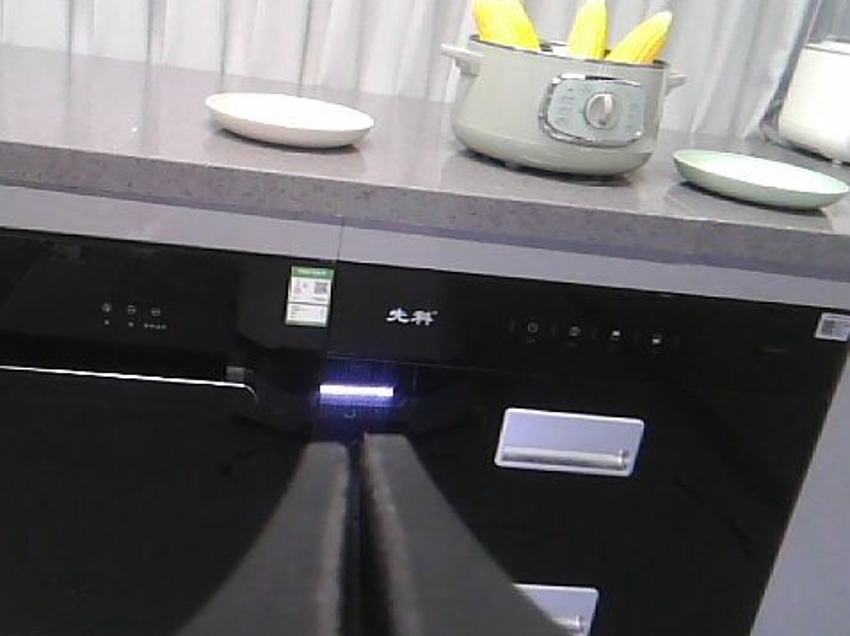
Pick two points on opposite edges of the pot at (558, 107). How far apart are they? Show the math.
Real size ≈ 23.1 cm
Edges: (457, 94), (658, 120)
Size in the image = √((658 − 457)² + (120 − 94)²) = 203 px
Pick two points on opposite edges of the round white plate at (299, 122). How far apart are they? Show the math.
Real size ≈ 17.6 cm
Edges: (209, 107), (365, 133)
Size in the image = √((365 − 209)² + (133 − 107)²) = 158 px
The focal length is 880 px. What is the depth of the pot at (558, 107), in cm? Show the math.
Distance from the camera = focal length × real size ÷ size in the image = 880 × 23.1 ÷ 203 = 100.1 cm
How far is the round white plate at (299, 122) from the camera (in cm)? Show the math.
Distance from the camera = focal length × real size ÷ size in the image = 880 × 17.6 ÷ 158 = 98.0 cm
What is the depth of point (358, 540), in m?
0.11
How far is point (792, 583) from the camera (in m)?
1.12
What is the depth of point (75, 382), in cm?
92.0
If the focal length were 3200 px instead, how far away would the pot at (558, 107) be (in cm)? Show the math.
Distance from the camera = focal length × real size ÷ size in the image = 3200 × 23.1 ÷ 203 = 364.1 cm
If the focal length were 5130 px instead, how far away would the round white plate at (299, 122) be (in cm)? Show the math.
Distance from the camera = focal length × real size ÷ size in the image = 5130 × 17.6 ÷ 158 = 571.4 cm
